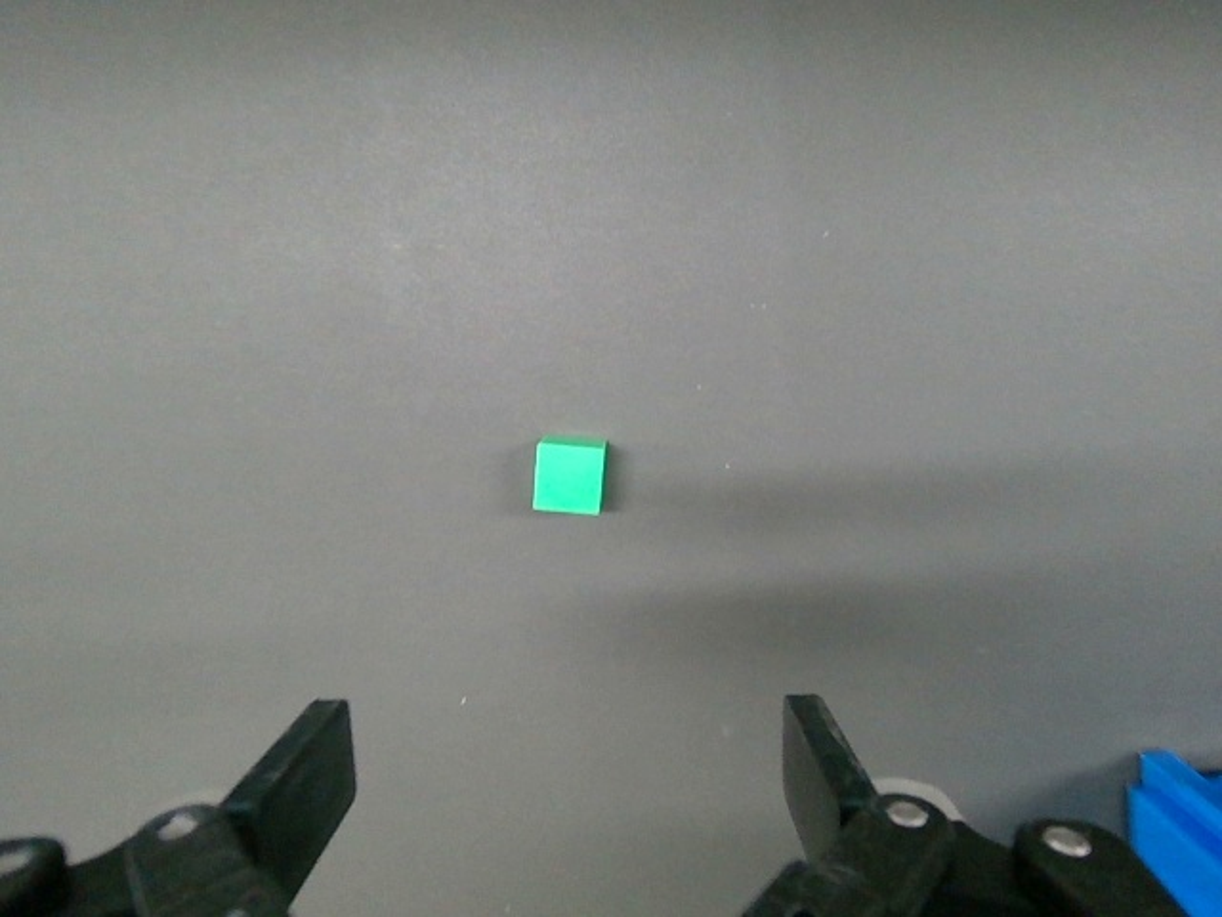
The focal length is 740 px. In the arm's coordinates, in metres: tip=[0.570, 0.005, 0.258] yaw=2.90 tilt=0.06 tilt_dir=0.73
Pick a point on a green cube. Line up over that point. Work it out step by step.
Green cube: at (569, 476)
Going straight down, the gripper lands at: (614, 513)
Gap right in the image ≈ -0.022 m
Gap up in the image ≈ 0.027 m
Image right, in the arm's axes = (cos(yaw), sin(yaw)) = (cos(2.90), sin(2.90)) = (-0.971, 0.239)
Image up, in the arm's axes = (-sin(yaw), cos(yaw)) = (-0.239, -0.971)
Move = gap right × image right + gap up × image up = -0.022 × (-0.971, 0.239) + 0.027 × (-0.239, -0.971) = (0.015, -0.031) m
New position = tip + move = (0.570, 0.005) + (0.015, -0.031) = (0.585, -0.026) m
Distance to move = √(0.015² + (-0.031)²) = 0.034 m
Already lined up (within 0.02 m)? 0.034 ≥ 0.02, so no
